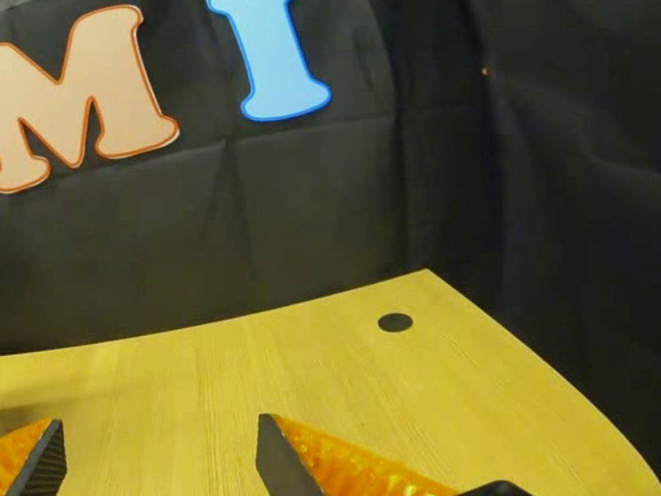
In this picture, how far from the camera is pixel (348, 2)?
657 millimeters
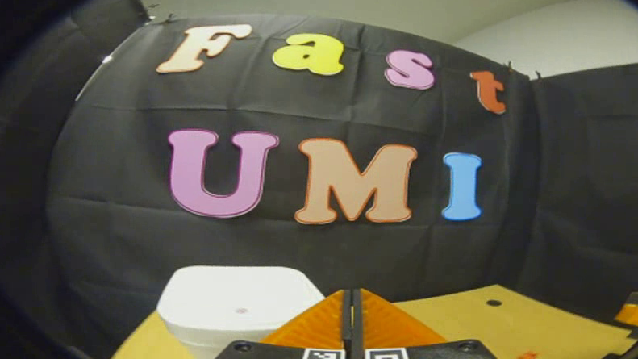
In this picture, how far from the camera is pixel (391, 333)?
82 millimeters
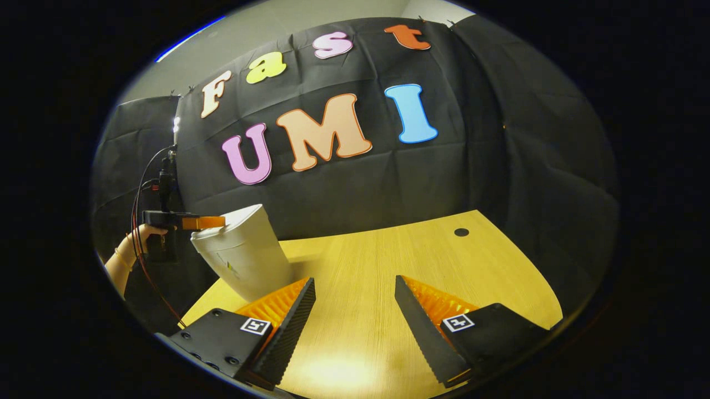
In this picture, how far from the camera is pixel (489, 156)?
589 millimeters
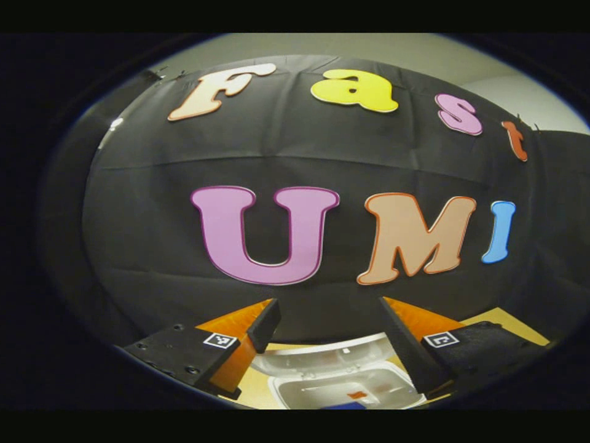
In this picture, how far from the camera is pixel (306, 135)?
390 millimeters
